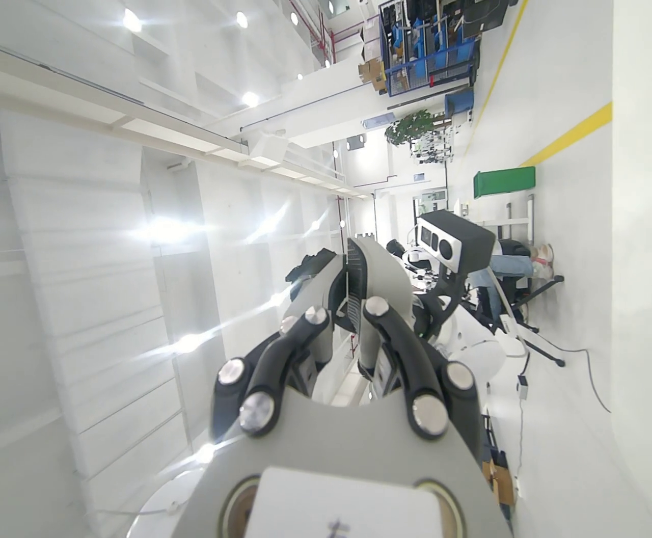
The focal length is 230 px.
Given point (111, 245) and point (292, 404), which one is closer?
point (292, 404)

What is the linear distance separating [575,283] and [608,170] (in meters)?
0.729

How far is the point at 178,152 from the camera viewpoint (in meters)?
4.249

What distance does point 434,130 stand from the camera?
499.7 centimetres

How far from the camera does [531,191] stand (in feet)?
6.914

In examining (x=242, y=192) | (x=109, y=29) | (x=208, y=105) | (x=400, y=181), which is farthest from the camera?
(x=400, y=181)

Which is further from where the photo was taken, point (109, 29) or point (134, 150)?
point (134, 150)

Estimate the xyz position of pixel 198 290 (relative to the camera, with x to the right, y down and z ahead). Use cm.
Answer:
(-306.5, 80.2, 470.8)

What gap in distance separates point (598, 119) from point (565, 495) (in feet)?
8.736

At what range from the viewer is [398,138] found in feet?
17.298

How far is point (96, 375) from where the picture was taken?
135.15 inches

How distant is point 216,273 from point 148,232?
133.0 cm

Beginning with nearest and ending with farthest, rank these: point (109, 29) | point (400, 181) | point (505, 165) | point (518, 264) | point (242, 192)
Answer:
point (518, 264) → point (505, 165) → point (109, 29) → point (242, 192) → point (400, 181)

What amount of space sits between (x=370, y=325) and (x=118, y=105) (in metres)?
4.917

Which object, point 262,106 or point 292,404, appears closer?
point 292,404

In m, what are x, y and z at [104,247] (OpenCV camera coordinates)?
(-3.813, -0.059, 3.593)

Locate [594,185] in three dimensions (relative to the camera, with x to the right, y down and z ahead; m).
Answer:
(1.444, -0.385, 1.315)

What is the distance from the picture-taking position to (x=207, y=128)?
15.073ft

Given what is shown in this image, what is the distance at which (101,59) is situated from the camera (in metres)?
3.056

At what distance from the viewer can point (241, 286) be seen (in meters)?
5.132

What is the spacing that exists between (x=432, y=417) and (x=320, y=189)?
7.643 meters

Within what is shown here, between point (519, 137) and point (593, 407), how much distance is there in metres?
2.333

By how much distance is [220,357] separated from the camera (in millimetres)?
4711
